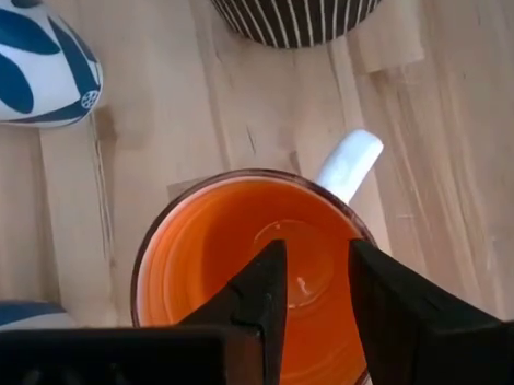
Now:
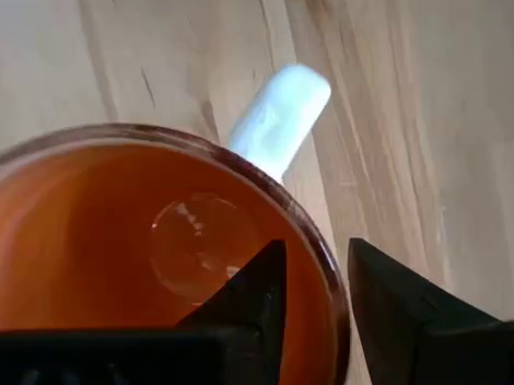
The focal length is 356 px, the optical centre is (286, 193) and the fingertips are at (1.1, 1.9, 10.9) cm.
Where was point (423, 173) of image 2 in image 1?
[472, 207]
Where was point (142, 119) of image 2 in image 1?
[246, 164]
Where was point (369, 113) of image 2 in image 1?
[422, 157]
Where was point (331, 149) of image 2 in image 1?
[391, 187]
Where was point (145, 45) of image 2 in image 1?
[251, 111]
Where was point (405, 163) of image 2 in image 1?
[455, 199]
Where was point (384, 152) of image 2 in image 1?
[436, 190]
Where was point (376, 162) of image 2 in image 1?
[430, 198]
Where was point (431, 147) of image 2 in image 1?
[478, 185]
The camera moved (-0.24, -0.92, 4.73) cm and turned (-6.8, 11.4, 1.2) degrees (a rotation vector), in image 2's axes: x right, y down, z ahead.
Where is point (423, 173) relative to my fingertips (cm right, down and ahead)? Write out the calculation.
Same point in image 1: (472, 207)
Lens distortion: small
Corrected for the turn = (472, 207) rotated by (6.8, -11.4, -1.2) degrees = (389, 162)
Parallax in x = 389 − 423 = -34 px
Pixels from centre = 389 − 286 = 103 px
Depth = (focal length × move right − pixels from centre × move ahead) ÷ parallax = (356 × (-0.24) − 103 × 4.73) ÷ (-34) = (-85.44 − 487.19) ÷ (-34) = -572.63 ÷ (-34) = 16.8 cm
Right of the camera = (x − centre x) × depth ÷ focal length = (423 − 286) × 16.8 ÷ 356 = 6.5 cm
Down from the camera = (y − centre y) × depth ÷ focal length = (173 − 193) × 16.8 ÷ 356 = -0.9 cm
Offset = (right, down, depth) − fingertips = (6.5, -0.9, 16.8) − (1.1, 1.9, 10.9) = (5.4, -2.8, 5.9) cm
Between the fingers? no
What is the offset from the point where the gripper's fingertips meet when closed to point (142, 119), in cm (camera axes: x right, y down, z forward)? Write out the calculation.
Same point in image 1: (246, 164)
Lens distortion: small
Corrected for the turn = (246, 164) rotated by (6.8, -11.4, -1.2) degrees = (169, 120)
Parallax in x = 169 − 142 = 27 px
Pixels from centre = 169 − 286 = -117 px
Depth = (focal length × move right − pixels from centre × move ahead) ÷ parallax = (356 × (-0.24) − (-117) × 4.73) ÷ 27 = (-85.44 − (-553.41)) ÷ 27 = 467.97 ÷ 27 = 17.3 cm
Right of the camera = (x − centre x) × depth ÷ focal length = (142 − 286) × 17.3 ÷ 356 = -7.0 cm
Down from the camera = (y − centre y) × depth ÷ focal length = (119 − 193) × 17.3 ÷ 356 = -3.6 cm
Offset = (right, down, depth) − fingertips = (-7.0, -3.6, 17.3) − (1.1, 1.9, 10.9) = (-8.1, -5.5, 6.4) cm
Between the fingers? no
